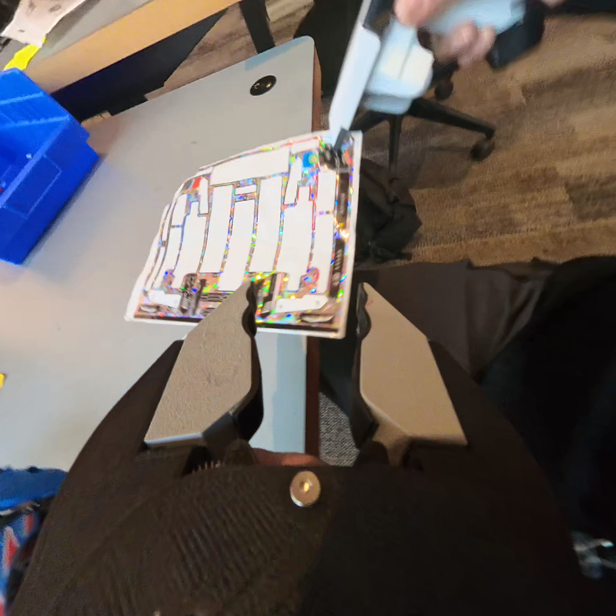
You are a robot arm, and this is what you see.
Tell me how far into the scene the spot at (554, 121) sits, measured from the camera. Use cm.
91.7 centimeters.
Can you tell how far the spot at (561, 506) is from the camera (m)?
0.123 meters.
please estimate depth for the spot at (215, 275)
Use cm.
21.2 centimeters.
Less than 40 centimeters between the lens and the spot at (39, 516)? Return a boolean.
True
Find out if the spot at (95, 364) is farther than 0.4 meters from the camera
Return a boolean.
False
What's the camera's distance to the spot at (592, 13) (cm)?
17.1 centimeters.
